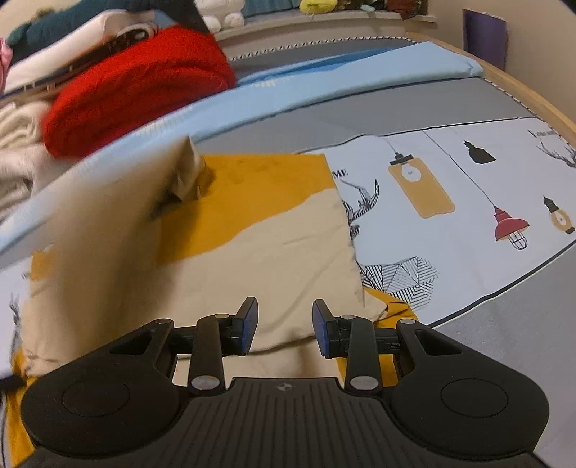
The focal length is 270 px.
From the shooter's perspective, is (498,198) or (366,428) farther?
(498,198)

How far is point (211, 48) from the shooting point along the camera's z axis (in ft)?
1.89

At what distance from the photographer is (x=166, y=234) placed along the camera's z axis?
1.077 ft

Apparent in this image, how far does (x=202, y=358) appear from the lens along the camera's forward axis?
0.07m

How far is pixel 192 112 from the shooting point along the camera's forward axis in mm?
570

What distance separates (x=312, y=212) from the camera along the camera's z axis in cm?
30.5

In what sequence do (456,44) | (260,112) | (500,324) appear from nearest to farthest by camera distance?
1. (500,324)
2. (260,112)
3. (456,44)

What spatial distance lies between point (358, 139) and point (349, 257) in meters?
0.28

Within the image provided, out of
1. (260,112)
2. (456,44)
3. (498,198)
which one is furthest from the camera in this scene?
(456,44)

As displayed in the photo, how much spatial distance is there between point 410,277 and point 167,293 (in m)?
0.27

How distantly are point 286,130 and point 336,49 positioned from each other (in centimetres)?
62.4

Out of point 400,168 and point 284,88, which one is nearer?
point 400,168

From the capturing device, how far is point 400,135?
431 millimetres

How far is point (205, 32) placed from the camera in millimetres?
611

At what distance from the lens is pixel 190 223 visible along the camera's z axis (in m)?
0.33

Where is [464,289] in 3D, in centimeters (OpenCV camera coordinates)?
(19.5, 5.3, 24.9)

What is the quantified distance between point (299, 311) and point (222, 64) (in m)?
0.65

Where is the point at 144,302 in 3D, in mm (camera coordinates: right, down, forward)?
(-164, 69, 271)

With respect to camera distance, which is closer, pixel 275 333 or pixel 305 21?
pixel 275 333

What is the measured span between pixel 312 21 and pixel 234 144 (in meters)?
0.83

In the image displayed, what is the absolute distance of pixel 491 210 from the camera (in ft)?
0.99

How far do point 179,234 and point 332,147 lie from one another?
0.28 metres

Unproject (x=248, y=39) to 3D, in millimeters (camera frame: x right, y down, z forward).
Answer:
(-163, -828, 868)
